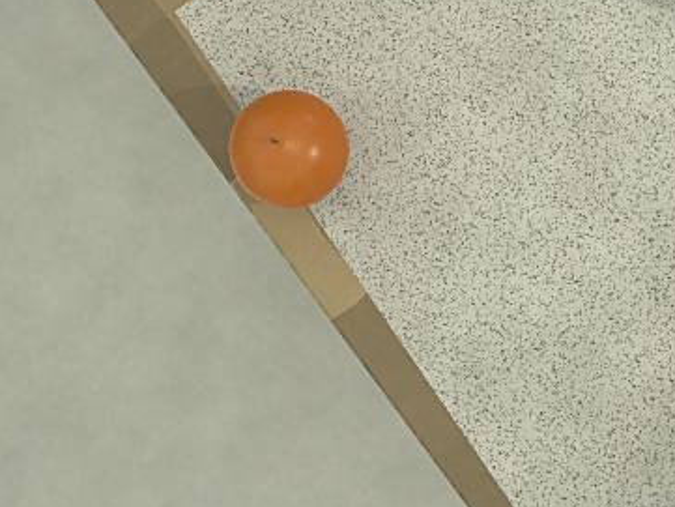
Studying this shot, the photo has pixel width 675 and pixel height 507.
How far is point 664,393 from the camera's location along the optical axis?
24.26 inches

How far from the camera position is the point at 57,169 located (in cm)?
137.5

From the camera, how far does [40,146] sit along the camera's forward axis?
1.380 metres

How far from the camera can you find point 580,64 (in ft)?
2.073

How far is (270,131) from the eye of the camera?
23.85 inches
